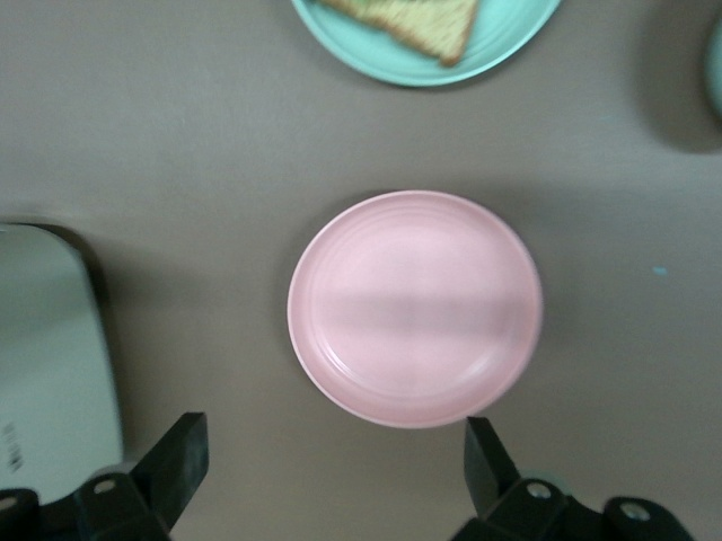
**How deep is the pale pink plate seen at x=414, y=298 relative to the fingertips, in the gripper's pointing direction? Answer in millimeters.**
201 millimeters

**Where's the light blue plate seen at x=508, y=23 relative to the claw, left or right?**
right

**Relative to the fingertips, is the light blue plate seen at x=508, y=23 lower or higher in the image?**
higher

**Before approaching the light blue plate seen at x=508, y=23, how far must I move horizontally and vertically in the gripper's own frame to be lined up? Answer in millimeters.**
right by 108 millimeters / up by 222 millimeters

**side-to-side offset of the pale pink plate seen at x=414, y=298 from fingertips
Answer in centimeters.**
right by 5 centimeters

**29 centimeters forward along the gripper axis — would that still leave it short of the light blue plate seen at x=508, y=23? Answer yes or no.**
no

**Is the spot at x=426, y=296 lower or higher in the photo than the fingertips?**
higher

